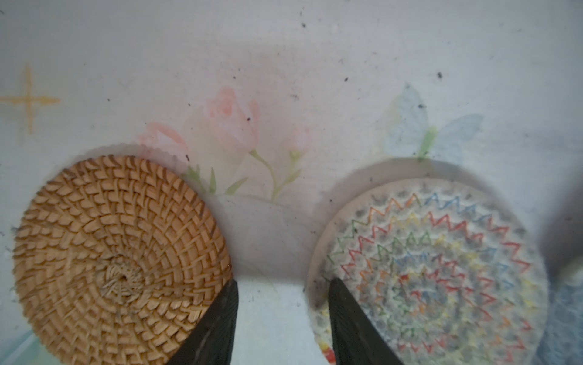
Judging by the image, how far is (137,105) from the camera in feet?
0.325

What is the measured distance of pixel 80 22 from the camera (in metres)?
0.097

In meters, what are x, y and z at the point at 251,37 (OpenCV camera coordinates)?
(-0.015, -0.060, 0.096)

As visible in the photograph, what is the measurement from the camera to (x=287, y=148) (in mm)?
98

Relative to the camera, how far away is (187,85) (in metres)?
0.098

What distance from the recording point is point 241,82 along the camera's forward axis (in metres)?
0.097

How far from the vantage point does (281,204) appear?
100mm

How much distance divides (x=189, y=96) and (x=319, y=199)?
7.8 cm

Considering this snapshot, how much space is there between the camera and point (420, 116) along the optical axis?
0.096m

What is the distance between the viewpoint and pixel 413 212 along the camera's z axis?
95mm

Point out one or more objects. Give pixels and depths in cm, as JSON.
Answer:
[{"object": "tan woven round", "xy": [120, 259], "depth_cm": 10.0}]

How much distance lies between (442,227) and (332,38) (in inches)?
3.78

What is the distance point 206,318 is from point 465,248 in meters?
0.114

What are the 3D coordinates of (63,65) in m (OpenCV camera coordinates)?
(-0.106, -0.050, 0.099)

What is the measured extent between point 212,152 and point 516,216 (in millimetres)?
148
